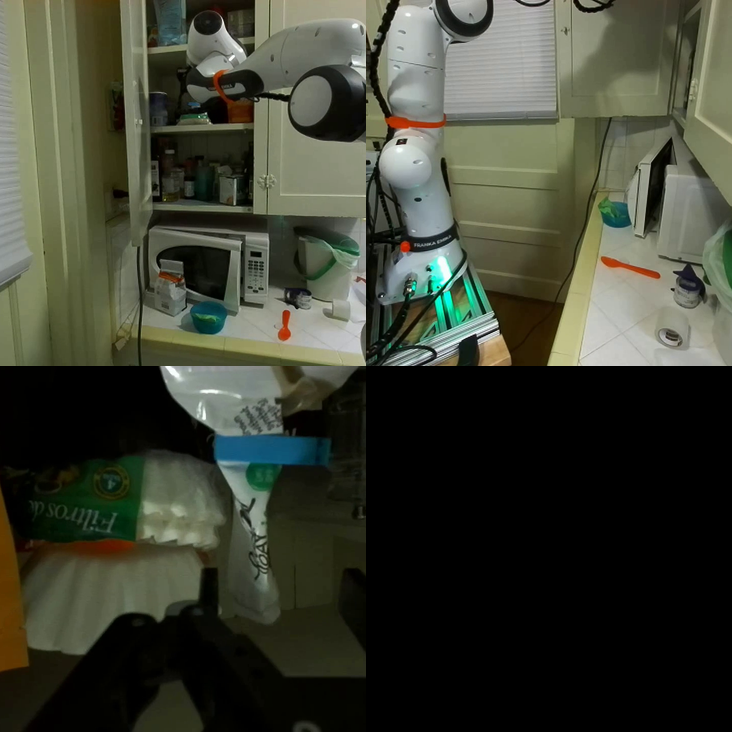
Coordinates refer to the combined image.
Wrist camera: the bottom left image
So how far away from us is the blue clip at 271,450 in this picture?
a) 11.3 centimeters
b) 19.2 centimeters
b
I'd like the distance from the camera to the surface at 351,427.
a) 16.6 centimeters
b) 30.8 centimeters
b
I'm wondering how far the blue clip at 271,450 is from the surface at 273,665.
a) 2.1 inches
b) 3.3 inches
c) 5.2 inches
c
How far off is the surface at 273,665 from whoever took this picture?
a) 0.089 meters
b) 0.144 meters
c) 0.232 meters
a
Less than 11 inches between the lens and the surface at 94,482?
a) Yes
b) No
a
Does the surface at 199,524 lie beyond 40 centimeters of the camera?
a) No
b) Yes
a
